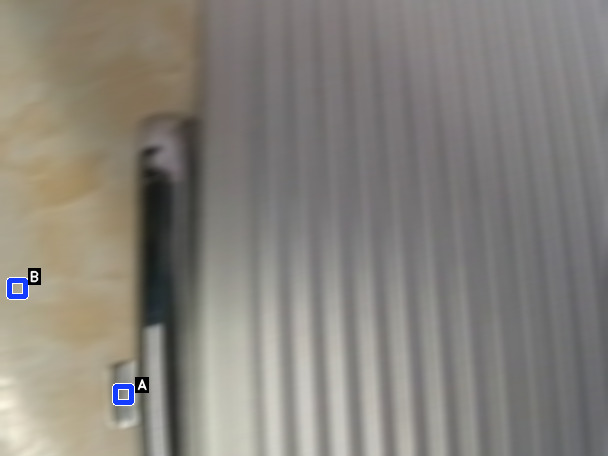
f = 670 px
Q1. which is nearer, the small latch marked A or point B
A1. The small latch marked A.

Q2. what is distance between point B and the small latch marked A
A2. 4.5 centimetres.

